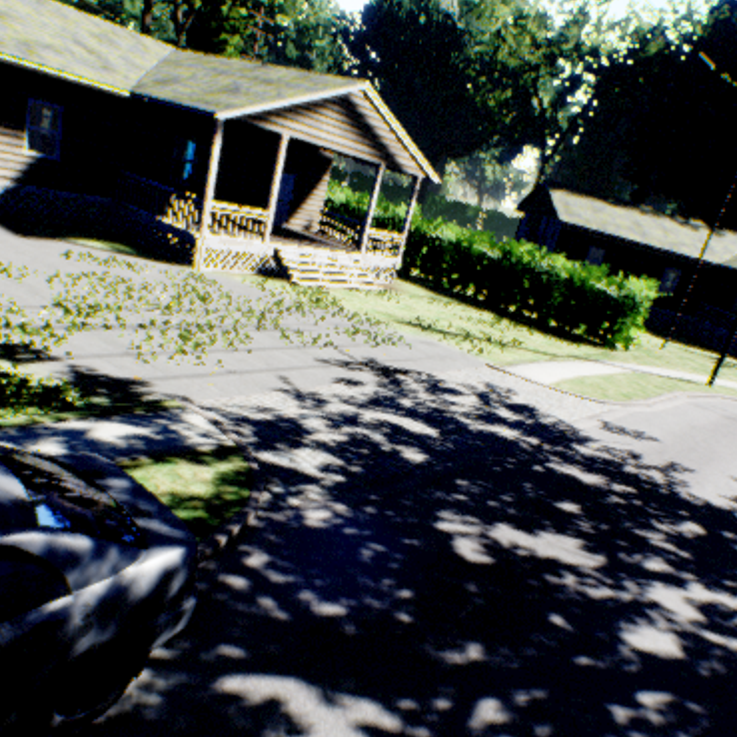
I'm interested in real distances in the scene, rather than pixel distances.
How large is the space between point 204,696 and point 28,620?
165 cm

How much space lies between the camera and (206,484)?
7.61m

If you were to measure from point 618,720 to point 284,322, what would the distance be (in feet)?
42.0

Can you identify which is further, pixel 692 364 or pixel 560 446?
pixel 692 364

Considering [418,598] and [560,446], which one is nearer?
[418,598]

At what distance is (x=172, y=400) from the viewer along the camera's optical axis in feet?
32.3

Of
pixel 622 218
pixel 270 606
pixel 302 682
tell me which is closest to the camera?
pixel 302 682

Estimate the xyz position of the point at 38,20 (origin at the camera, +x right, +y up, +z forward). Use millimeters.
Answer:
(-10359, 10837, 21607)

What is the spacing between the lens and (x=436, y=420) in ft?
39.4

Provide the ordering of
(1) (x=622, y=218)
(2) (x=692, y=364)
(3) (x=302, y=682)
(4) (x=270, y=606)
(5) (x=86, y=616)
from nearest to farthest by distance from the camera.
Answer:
(5) (x=86, y=616), (3) (x=302, y=682), (4) (x=270, y=606), (2) (x=692, y=364), (1) (x=622, y=218)

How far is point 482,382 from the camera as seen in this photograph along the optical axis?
51.6 feet

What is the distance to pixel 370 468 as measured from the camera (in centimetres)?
934

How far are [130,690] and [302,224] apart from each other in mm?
26646

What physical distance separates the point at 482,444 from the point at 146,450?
5936mm

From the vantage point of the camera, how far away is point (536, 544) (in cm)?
832

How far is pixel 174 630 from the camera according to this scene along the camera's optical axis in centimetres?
470

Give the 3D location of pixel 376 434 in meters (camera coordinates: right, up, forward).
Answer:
(0.15, -1.14, 10.60)

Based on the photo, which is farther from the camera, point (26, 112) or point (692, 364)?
point (692, 364)

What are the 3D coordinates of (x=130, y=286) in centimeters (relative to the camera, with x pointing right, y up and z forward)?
(-585, 194, 1625)

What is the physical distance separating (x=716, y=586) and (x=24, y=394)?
9.88 meters

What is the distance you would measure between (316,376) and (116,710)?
29.2 ft

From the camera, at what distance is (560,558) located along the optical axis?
8.12 meters

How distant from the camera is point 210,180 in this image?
1947 cm
